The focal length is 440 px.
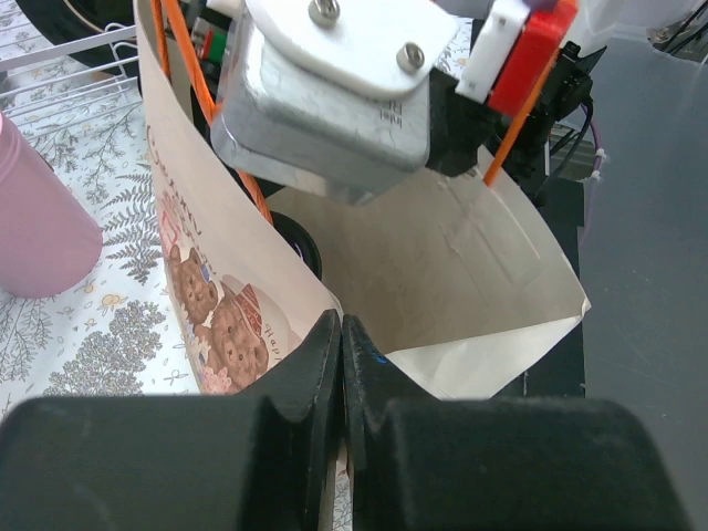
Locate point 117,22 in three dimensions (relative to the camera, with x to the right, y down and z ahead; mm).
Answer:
(-256, -277, 481)

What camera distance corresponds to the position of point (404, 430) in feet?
0.106

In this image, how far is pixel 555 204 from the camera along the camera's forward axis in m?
0.492

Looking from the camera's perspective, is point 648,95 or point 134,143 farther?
point 648,95

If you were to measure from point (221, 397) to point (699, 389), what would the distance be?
0.510 meters

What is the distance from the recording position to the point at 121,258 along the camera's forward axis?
43.8 centimetres

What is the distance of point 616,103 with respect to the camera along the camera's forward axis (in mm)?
577

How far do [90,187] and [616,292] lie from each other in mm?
577

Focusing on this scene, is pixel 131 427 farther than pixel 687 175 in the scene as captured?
No

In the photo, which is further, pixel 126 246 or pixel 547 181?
pixel 547 181

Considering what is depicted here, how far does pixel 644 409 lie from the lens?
38.9 cm

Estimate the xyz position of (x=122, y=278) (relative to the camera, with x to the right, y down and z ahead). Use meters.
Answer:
(-0.221, 0.009, 0.428)

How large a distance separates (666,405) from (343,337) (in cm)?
41.6

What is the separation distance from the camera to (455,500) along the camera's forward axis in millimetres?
29

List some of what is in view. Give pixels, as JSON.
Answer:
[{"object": "paper bag", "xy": [487, 278]}]

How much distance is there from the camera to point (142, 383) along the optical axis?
38.1 cm

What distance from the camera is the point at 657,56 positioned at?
62.6 cm

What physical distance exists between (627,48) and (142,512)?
81.9cm
